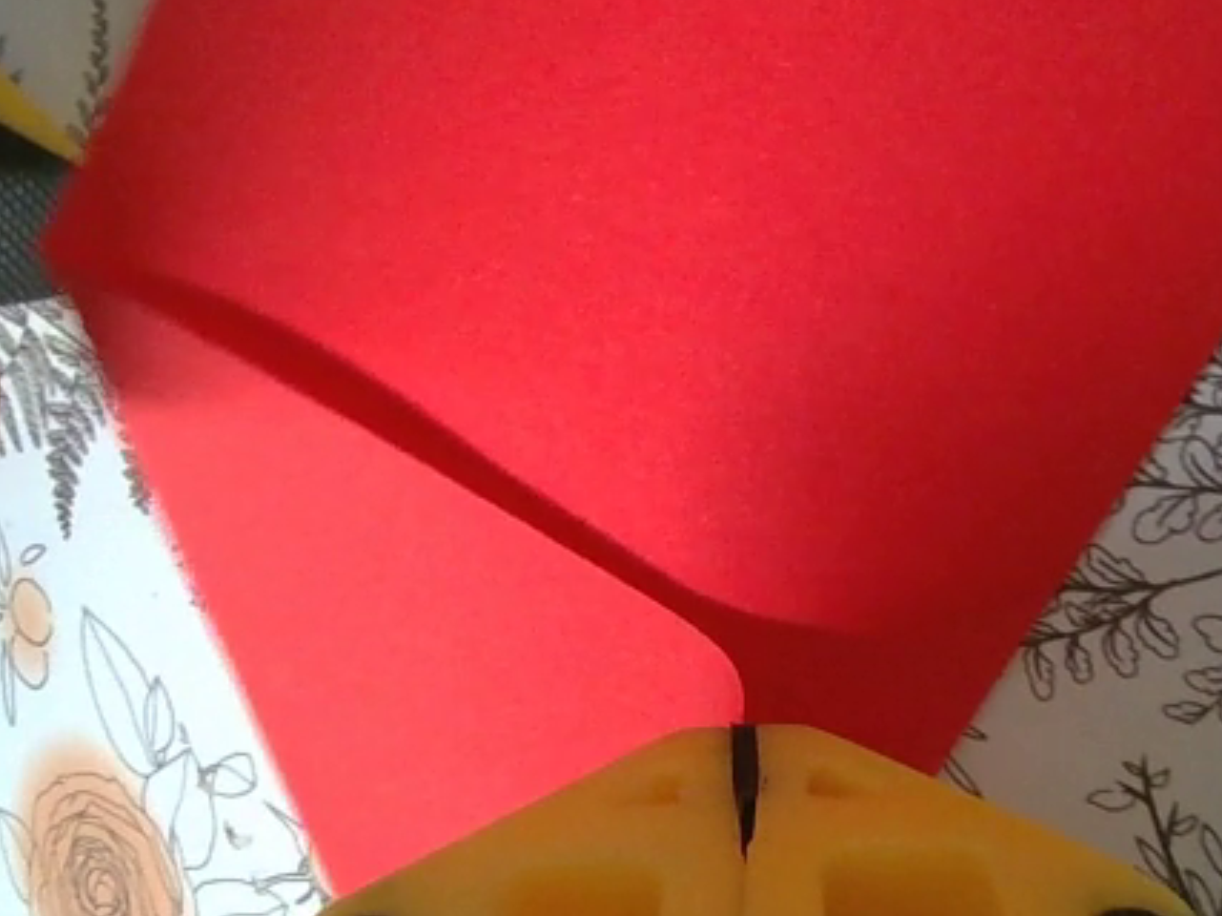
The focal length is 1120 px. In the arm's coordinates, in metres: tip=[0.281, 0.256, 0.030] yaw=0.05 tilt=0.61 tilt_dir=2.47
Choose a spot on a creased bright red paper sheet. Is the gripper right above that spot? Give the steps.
Creased bright red paper sheet: pixel (705, 147)
Spot straight below the gripper: (813, 726)
Error right in the image ≈ -0.009 m
Error up in the image ≈ 0.055 m
Image right, in the arm's axes = (cos(yaw), sin(yaw)) = (cos(0.05), sin(0.05)) = (0.999, 0.050)
Image up, in the arm's axes = (-sin(yaw), cos(yaw)) = (-0.050, 0.999)
Move = error right × image right + error up × image up = -0.009 × (0.999, 0.050) + 0.055 × (-0.050, 0.999) = (-0.012, 0.054) m
New position = tip + move = (0.281, 0.256) + (-0.012, 0.054) = (0.269, 0.310) m
Length of the move = √((-0.012)² + 0.054²) = 0.055 m
Lined up (within 0.02 m)? 0.055 ≥ 0.02, so no
